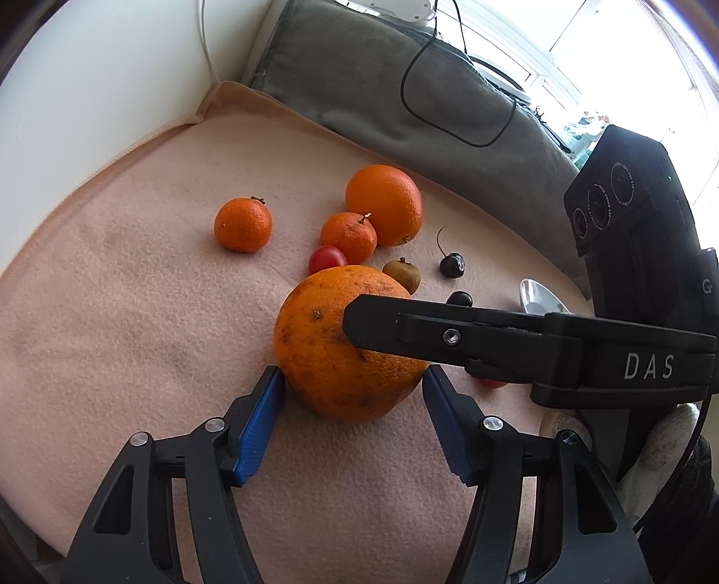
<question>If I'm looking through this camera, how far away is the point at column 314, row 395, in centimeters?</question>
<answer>10 centimeters</answer>
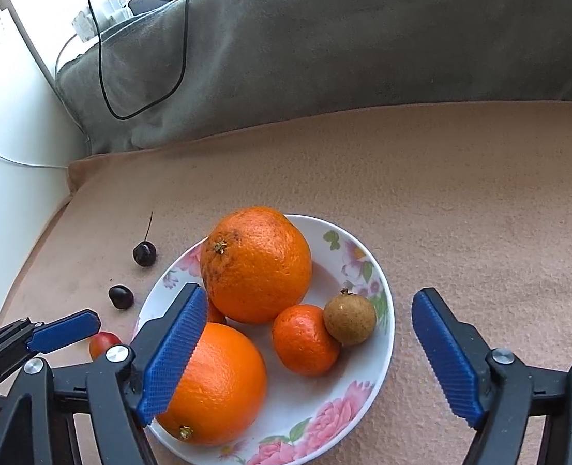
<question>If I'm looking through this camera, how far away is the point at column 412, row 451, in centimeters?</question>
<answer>13 centimeters</answer>
